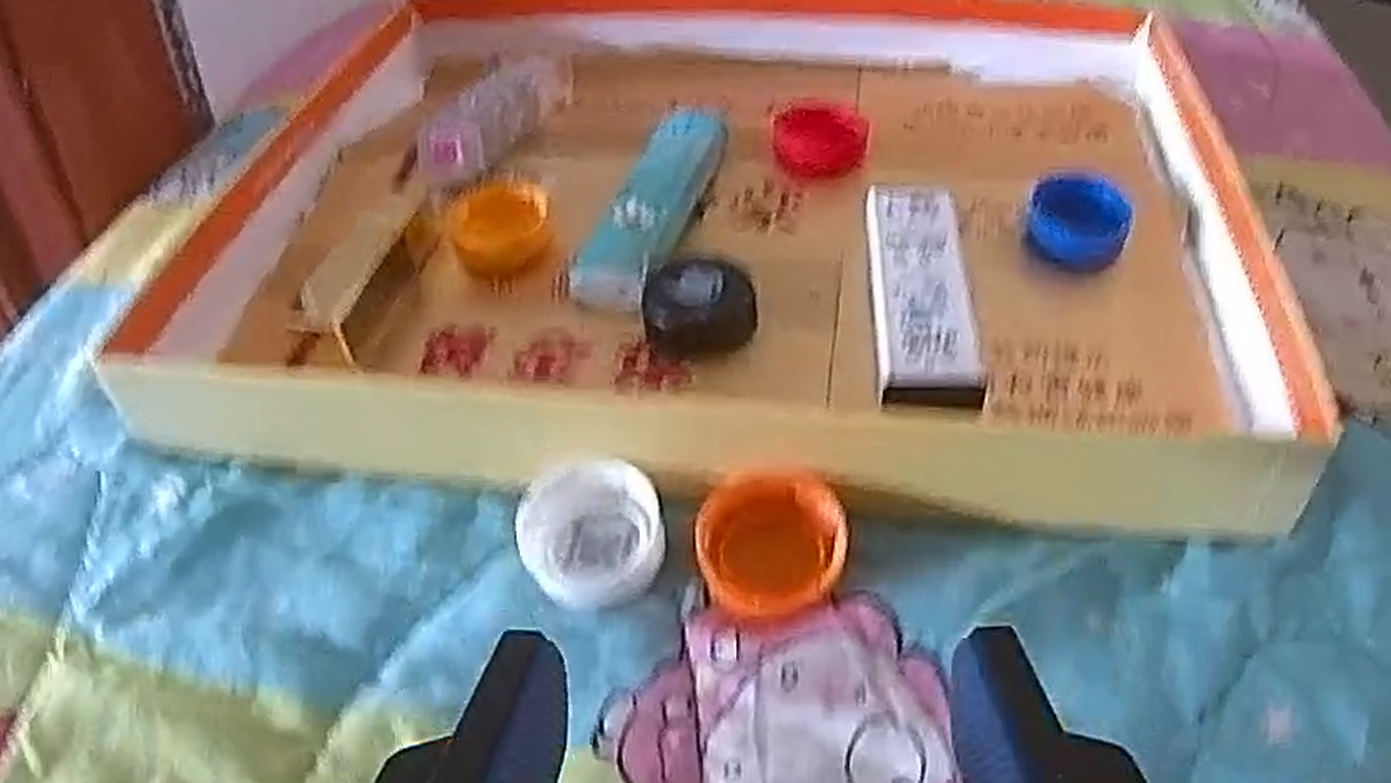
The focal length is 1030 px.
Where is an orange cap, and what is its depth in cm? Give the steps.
Pixel: (770, 543)
Endpoints: (693, 548), (848, 548)
Size in the image = 848 - 693 = 155 px
Real size ≈ 3.2 cm
Distance from the camera = focal length · real size / size in the image = 1030 · 3.2 / 155 = 21.3 cm
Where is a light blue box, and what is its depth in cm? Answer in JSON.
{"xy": [648, 202], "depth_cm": 29.1}
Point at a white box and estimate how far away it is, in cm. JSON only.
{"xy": [920, 289], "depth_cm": 26.2}
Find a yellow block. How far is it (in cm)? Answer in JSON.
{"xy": [353, 294], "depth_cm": 26.2}
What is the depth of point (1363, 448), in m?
0.236
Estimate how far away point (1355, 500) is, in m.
0.223
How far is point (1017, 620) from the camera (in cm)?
20.3
